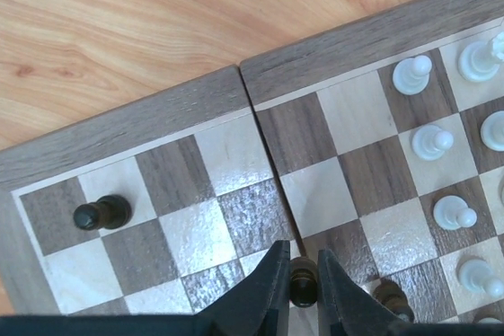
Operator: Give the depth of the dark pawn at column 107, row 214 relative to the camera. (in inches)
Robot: 6.5in
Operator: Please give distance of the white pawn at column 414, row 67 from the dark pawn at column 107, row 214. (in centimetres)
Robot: 14.1cm
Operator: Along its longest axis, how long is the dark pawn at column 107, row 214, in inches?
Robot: 1.0in
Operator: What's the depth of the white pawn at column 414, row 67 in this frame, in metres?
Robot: 0.155m
